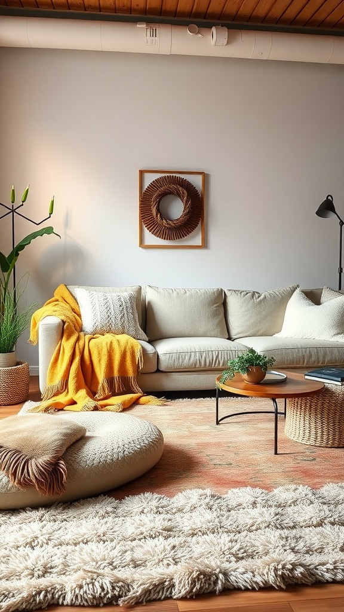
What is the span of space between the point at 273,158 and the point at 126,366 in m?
2.53

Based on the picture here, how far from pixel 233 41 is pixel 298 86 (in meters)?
0.82

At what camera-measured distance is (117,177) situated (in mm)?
4848

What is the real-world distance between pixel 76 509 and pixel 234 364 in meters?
1.22

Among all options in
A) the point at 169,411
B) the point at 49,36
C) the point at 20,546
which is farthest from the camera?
the point at 49,36

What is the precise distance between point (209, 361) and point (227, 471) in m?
1.46

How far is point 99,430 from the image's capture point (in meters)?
2.57

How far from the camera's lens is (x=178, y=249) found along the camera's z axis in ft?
16.2

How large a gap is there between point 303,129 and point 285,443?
3289 millimetres

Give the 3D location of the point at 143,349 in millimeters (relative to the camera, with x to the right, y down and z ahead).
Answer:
(-210, 318, 3871)

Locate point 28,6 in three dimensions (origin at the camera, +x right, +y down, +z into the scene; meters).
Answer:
(-1.20, -2.52, 4.49)

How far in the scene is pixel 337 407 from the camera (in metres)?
2.83

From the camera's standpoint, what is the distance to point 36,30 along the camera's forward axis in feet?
14.4

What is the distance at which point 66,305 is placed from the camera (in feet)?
13.9

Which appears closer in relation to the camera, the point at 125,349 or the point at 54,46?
the point at 125,349

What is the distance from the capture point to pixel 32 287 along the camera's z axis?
4.82 meters

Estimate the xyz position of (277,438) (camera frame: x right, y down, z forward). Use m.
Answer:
(0.57, 0.71, 2.88)

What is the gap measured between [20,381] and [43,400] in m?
0.28

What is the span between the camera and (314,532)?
1.83 meters

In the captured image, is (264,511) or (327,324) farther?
(327,324)

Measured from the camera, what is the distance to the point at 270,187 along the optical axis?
5.04m

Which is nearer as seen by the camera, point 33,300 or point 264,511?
point 264,511

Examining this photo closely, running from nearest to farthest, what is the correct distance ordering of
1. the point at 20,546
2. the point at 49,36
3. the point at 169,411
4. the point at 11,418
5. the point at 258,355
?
the point at 20,546 < the point at 11,418 < the point at 258,355 < the point at 169,411 < the point at 49,36
